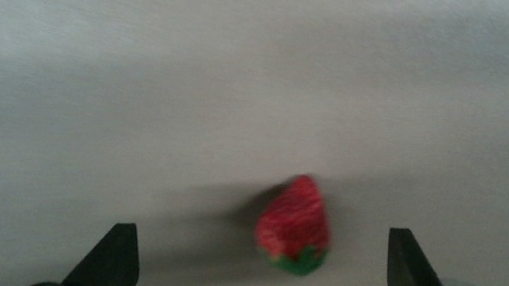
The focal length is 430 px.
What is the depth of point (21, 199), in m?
0.182
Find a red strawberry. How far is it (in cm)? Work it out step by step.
Position in the image: (292, 234)
Opposite edges: (269, 259), (324, 206)
Size in the image = √((324 − 269)² + (259 − 206)²) = 76 px
Real size ≈ 3.0 cm
Distance = focal length × real size / size in the image = 430 × 3.0 / 76 = 17.0 cm
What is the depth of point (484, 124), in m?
0.187
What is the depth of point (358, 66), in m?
0.181
